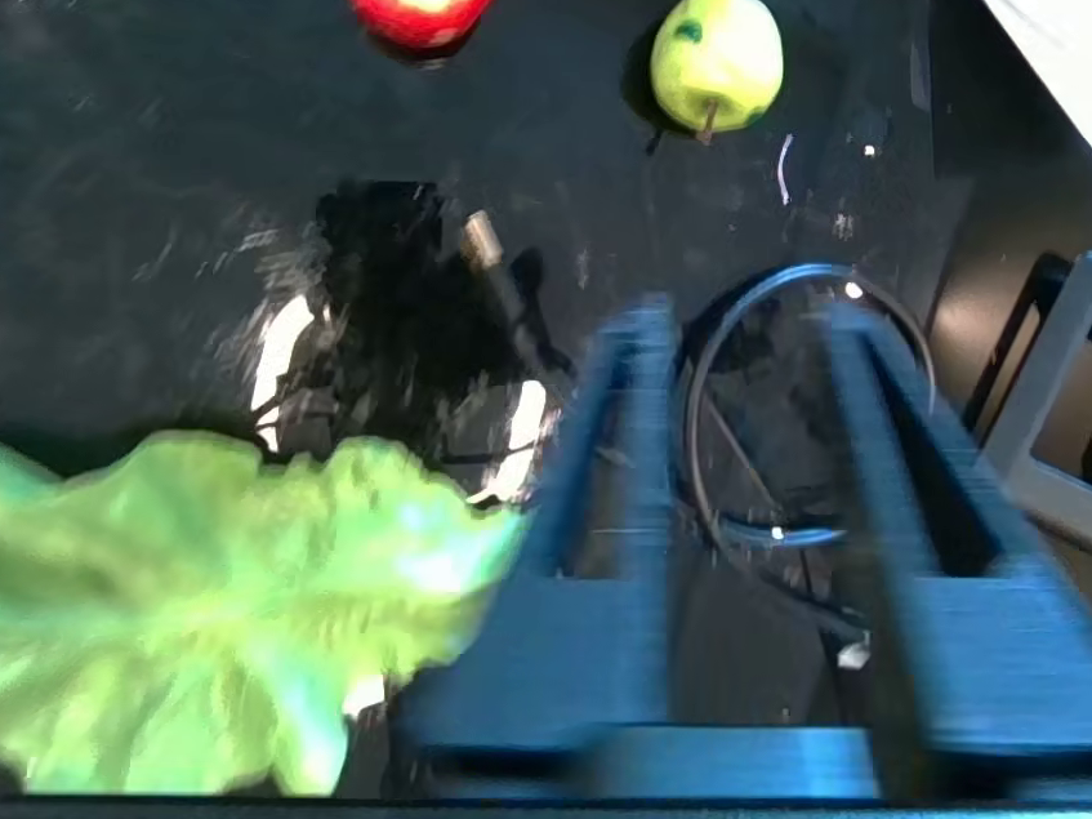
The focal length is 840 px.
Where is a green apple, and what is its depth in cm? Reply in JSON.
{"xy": [714, 56], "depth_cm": 21.5}
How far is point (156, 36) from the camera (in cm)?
20.1
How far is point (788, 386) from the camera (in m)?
0.27
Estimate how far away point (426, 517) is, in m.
0.23
